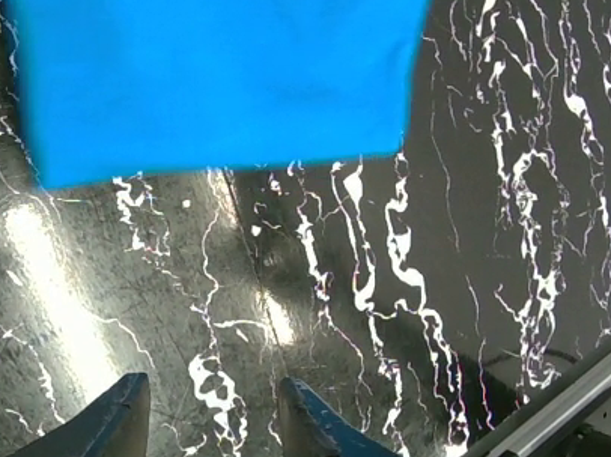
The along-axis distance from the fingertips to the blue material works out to 0.202 m.
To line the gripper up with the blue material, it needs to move 0.025 m left.
